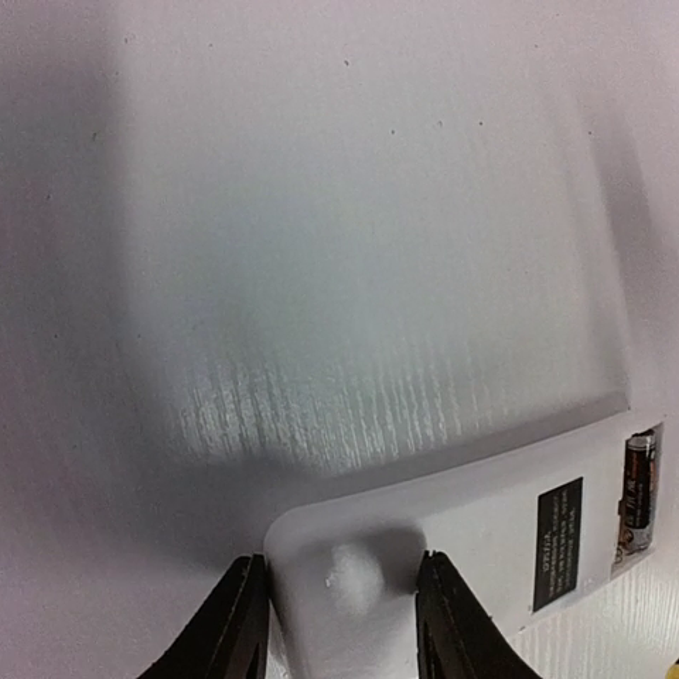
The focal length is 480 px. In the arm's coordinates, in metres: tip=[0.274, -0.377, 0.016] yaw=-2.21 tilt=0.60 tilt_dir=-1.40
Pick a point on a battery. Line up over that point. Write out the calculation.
Battery: at (641, 449)
Going straight down, the gripper lands at: (339, 580)
Gap right in the picture ≈ 0.103 m
Gap up in the picture ≈ 0.014 m
Picture right, in the arm's axes = (cos(yaw), sin(yaw)) = (cos(-2.21), sin(-2.21)) = (-0.597, -0.803)
Picture up, in the arm's axes = (-sin(yaw), cos(yaw)) = (0.803, -0.597)
Move = gap right × picture right + gap up × picture up = 0.103 × (-0.597, -0.803) + 0.014 × (0.803, -0.597) = (-0.050, -0.091) m
Goal = tip + move = (0.274, -0.377) + (-0.050, -0.091) = (0.224, -0.468) m
Length of the move = √((-0.050)² + (-0.091)²) = 0.104 m
Lined up before moving (within 0.02 m)? 0.104 ≥ 0.02, so no
